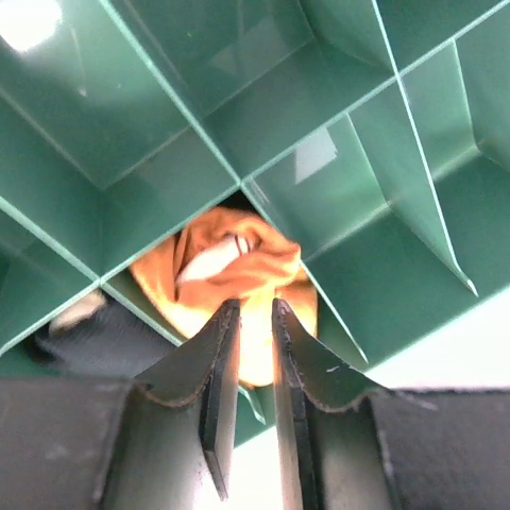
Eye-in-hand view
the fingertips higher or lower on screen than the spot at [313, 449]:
Higher.
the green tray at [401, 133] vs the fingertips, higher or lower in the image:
Higher.
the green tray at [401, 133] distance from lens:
0.16 m.
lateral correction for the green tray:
Right.
